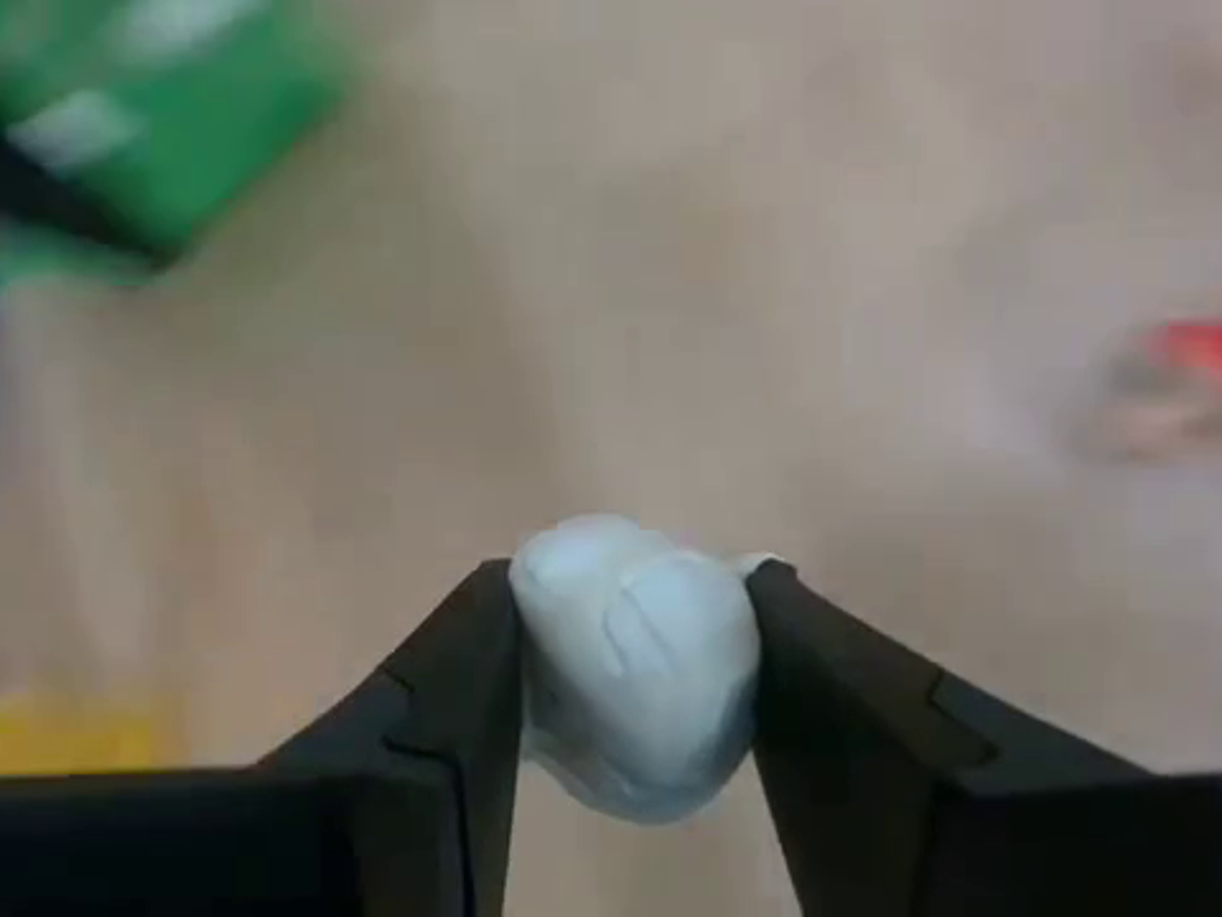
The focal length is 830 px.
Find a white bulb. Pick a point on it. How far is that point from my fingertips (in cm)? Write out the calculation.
Where the fingertips would meet: pixel (640, 602), depth ≈ 10.9 cm
White bulb: pixel (630, 661), depth ≈ 8.4 cm
Ahead = object depth - fingertip depth = 8.4 - 10.9 = -2.5 cm
Right of the fingertips ≈ -0.3 cm
Down from the fingertips ≈ 0.2 cm
Total distance = sqrt(ahead^2 + right^2 + down^2) = sqrt((-2.5)^2 + (-0.3)^2 + 0.2^2) = 2.5 cm
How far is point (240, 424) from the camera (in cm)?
31.0
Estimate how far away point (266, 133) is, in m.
0.300
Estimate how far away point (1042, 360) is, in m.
0.203
